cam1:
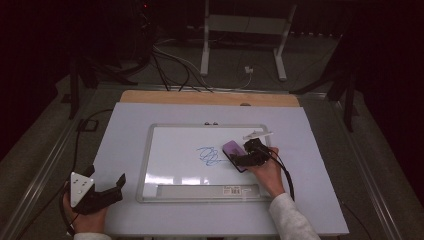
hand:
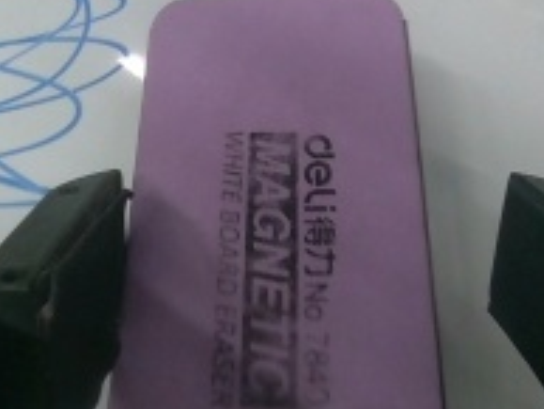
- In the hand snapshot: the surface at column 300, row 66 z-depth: 99 mm.
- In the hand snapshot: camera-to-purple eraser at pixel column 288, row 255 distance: 88 mm.
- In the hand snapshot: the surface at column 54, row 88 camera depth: 150 mm.
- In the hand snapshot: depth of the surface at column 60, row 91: 150 mm.
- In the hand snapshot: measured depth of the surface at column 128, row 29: 156 mm.
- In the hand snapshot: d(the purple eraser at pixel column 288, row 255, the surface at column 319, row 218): 7 mm.
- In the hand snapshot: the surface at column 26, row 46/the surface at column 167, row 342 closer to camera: The surface at column 167, row 342.
